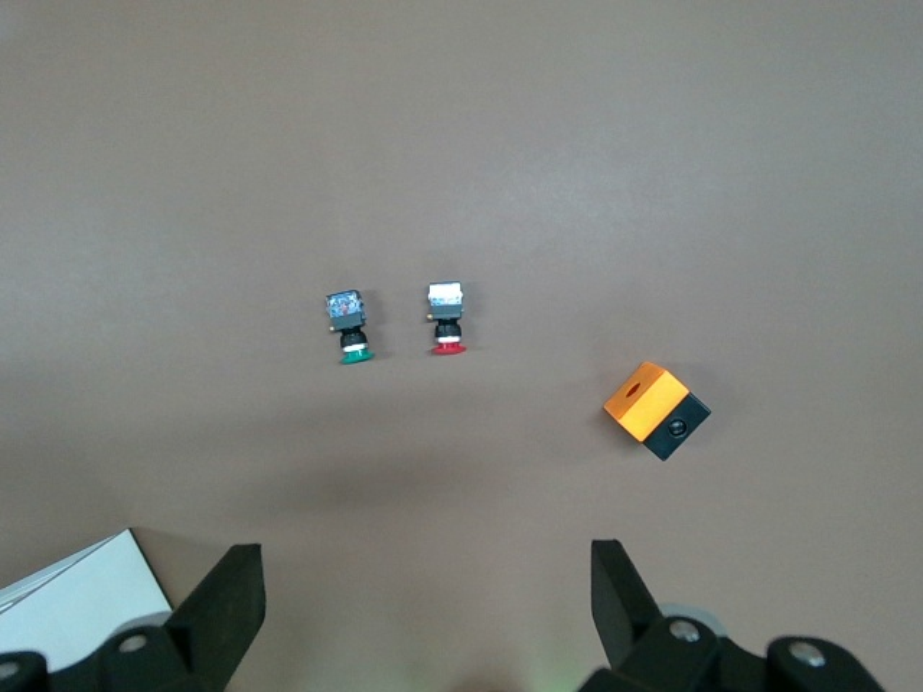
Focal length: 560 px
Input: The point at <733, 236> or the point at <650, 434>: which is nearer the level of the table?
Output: point at <733, 236>
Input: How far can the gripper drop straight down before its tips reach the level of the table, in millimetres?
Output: 480
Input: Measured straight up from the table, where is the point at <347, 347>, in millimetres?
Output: 28
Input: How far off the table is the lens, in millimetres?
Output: 634
